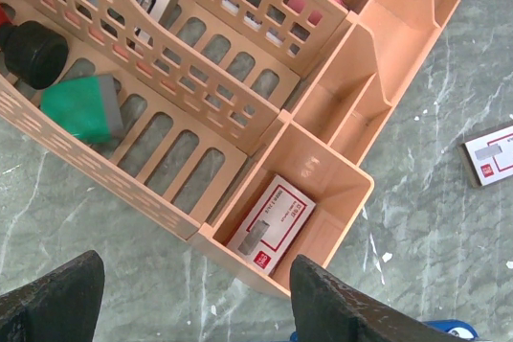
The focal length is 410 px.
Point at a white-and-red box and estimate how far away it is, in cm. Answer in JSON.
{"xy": [259, 242], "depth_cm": 29.7}
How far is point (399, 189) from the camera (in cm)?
33.8
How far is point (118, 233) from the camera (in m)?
0.300
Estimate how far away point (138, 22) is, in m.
0.237
